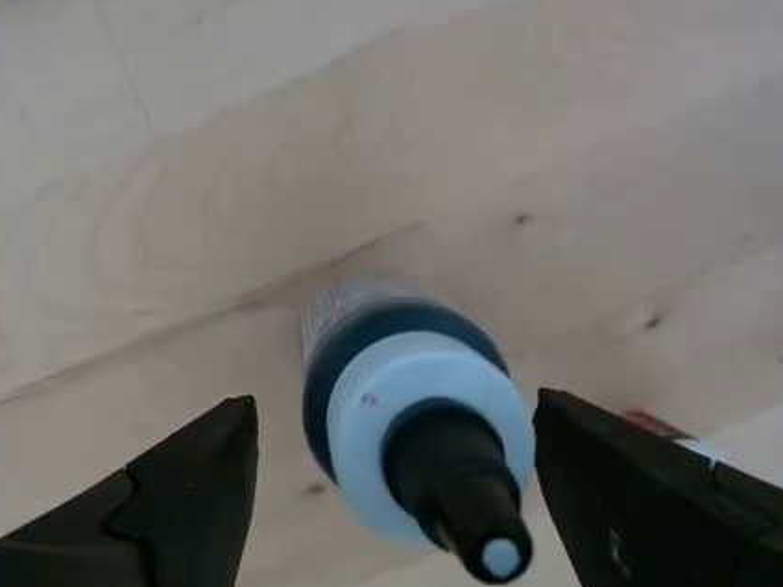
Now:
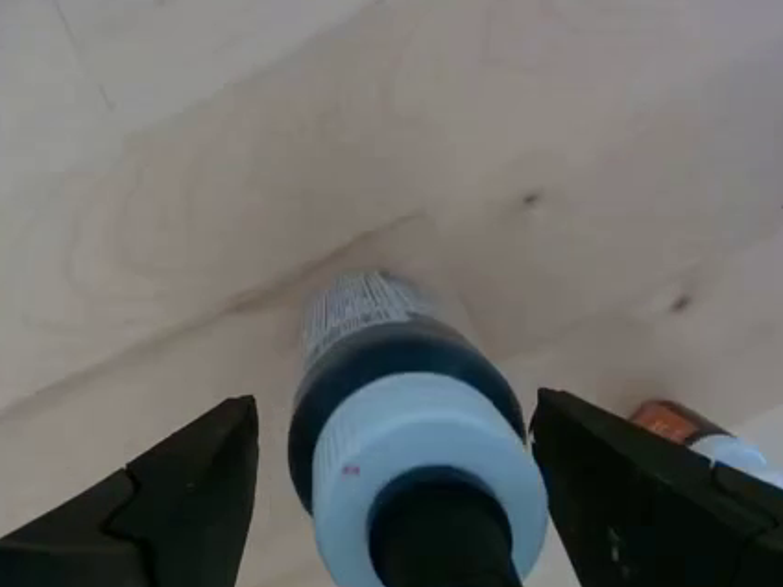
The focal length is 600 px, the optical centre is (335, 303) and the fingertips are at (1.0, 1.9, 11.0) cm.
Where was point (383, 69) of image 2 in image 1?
[394, 93]
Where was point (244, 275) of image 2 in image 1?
[252, 275]
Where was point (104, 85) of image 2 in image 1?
[137, 91]
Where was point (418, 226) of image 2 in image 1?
[418, 237]
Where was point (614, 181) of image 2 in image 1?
[597, 207]
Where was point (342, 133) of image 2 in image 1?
[353, 149]
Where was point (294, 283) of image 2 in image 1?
[297, 285]
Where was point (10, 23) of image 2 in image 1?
[55, 28]
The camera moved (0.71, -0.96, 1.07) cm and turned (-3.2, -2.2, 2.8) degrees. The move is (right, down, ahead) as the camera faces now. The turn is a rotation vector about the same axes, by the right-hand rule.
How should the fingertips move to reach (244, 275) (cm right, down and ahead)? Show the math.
Same point in image 1: (252, 275)
Lens distortion: small
Without the rotation = (252, 275) rotated by (3.2, 2.2, -2.8) degrees = (273, 245)
Shift in y = 245 − 275 = -30 px
Pixels from centre = 245 − 303 = -58 px
Depth = (focal length × move down − pixels from centre × move ahead) ÷ shift = (600 × (-0.96) − (-58) × 1.07) ÷ (-30) = (-576 − (-62.06)) ÷ (-30) = -513.94 ÷ (-30) = 17.1 cm
Right of the camera = (x − centre x) × depth ÷ focal length = (244 − 335) × 17.1 ÷ 600 = -2.6 cm
Down from the camera = (y − centre y) × depth ÷ focal length = (275 − 303) × 17.1 ÷ 600 = -0.8 cm
From the fingertips = (right, down, depth) − fingertips = (-2.6, -0.8, 17.1) − (1.0, 1.9, 11.0) = (-3.6, -2.7, 6.1) cm
Would the fingertips close on that exact spot? no
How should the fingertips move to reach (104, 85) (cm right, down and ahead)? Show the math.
Same point in image 1: (137, 91)
Lens distortion: small
Without the rotation = (137, 91) rotated by (3.2, 2.2, -2.8) degrees = (147, 65)
Shift in x = 147 − 104 = 43 px
Pixels from centre = 147 − 335 = -188 px
Depth = (focal length × move right − pixels from centre × move ahead) ÷ shift = (600 × 0.71 − (-188) × 1.07) ÷ 43 = (426 − (-201.16)) ÷ 43 = 627.16 ÷ 43 = 14.6 cm
Right of the camera = (x − centre x) × depth ÷ focal length = (104 − 335) × 14.6 ÷ 600 = -5.6 cm
Down from the camera = (y − centre y) × depth ÷ focal length = (85 − 303) × 14.6 ÷ 600 = -5.3 cm
From the fingertips = (right, down, depth) − fingertips = (-5.6, -5.3, 14.6) − (1.0, 1.9, 11.0) = (-6.6, -7.2, 3.6) cm
Would the fingertips close on that exact spot? no
